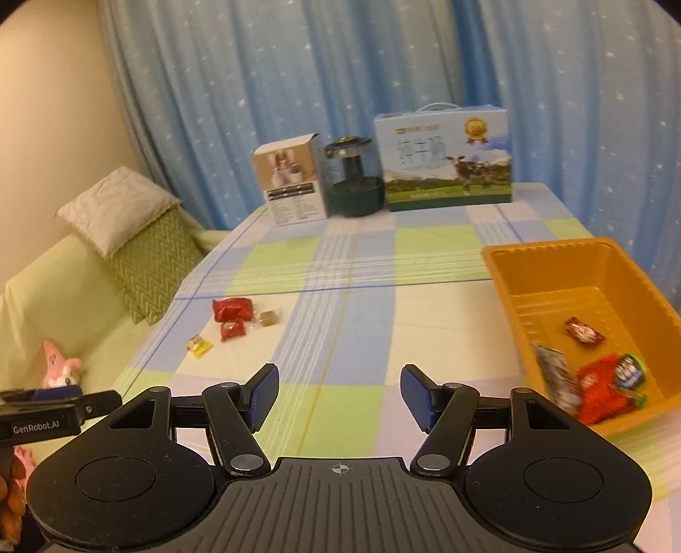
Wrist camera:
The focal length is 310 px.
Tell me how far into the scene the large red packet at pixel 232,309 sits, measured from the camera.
457 mm

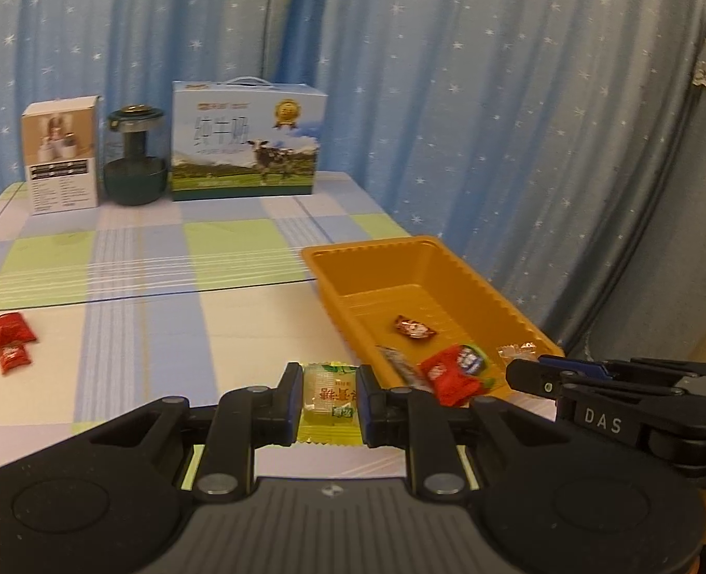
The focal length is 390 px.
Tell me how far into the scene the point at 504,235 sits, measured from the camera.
1180 mm

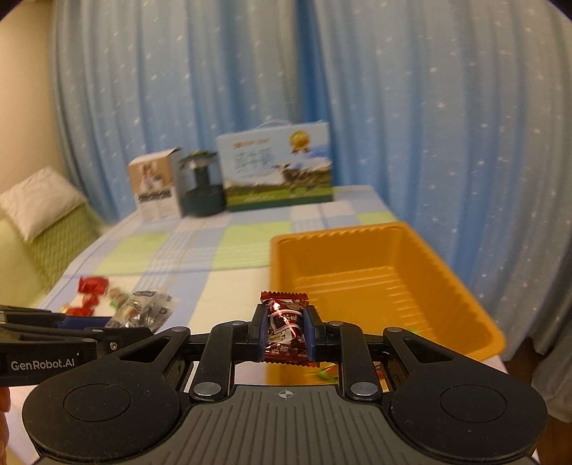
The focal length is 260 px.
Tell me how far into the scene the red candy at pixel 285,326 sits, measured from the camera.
130 mm

